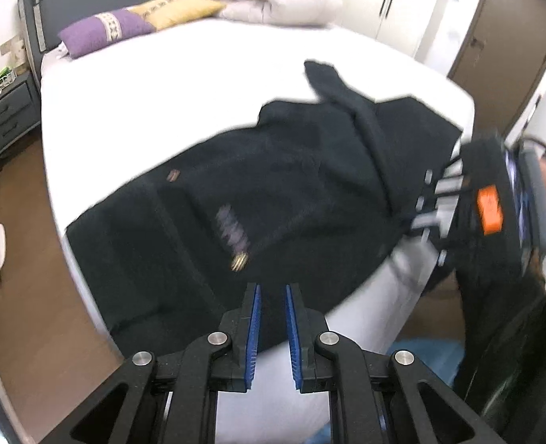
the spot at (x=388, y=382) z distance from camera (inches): 2.2
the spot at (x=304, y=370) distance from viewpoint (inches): 2.5
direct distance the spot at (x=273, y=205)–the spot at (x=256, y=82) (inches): 15.3
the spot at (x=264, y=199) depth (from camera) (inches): 10.3
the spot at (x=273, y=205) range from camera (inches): 10.2
